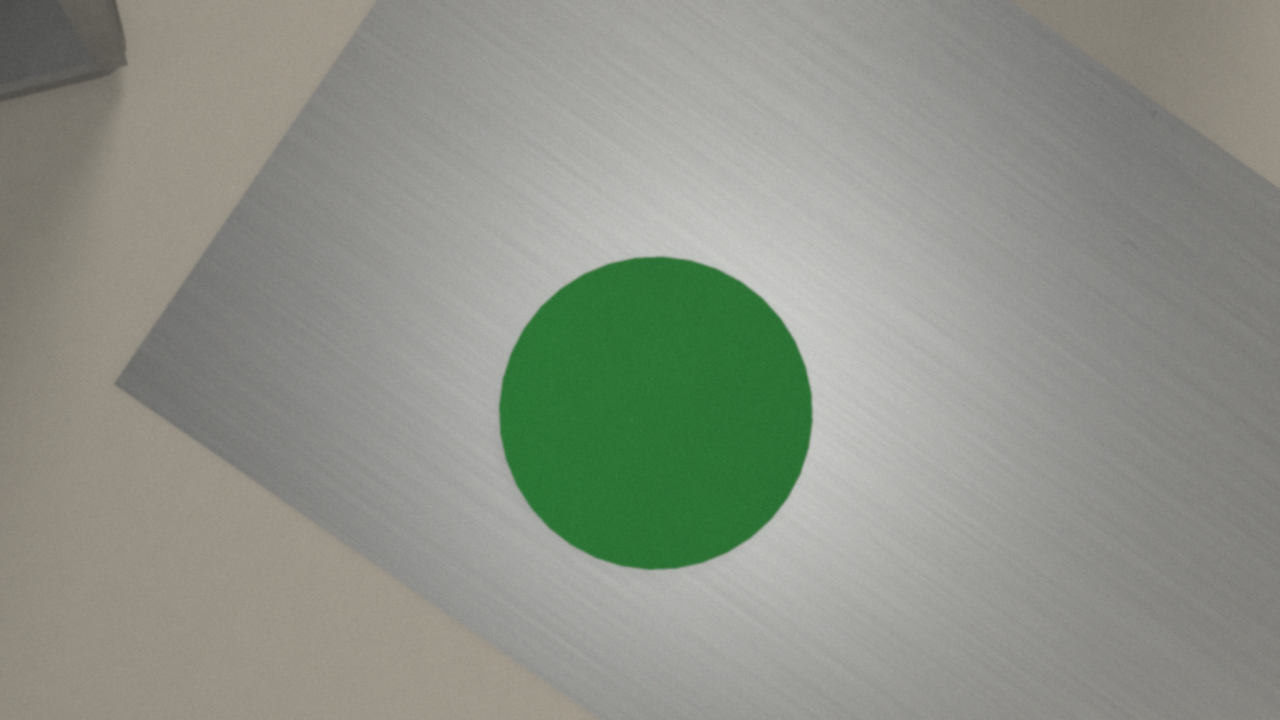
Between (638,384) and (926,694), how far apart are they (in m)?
0.124

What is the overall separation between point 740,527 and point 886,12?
6.08 inches

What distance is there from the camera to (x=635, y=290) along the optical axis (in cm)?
40.4

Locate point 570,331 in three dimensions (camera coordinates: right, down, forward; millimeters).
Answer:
(-20, -8, 404)

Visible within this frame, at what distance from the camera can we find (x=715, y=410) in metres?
0.405

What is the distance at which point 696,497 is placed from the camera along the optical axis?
405mm

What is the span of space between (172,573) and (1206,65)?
1.097 ft

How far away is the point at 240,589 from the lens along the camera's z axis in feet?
1.346

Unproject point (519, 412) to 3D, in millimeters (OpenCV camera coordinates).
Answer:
(-35, 15, 405)

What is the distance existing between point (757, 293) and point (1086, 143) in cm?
10.5

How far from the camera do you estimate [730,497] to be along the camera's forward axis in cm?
40.5

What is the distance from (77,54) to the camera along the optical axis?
39.5cm

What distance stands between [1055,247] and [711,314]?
0.102m

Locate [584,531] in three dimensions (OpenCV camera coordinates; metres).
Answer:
(-0.016, 0.049, 0.405)

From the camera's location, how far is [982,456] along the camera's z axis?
1.341 feet

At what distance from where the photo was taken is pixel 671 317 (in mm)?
404

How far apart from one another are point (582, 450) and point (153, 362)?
127 mm

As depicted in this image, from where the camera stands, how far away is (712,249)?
0.408m
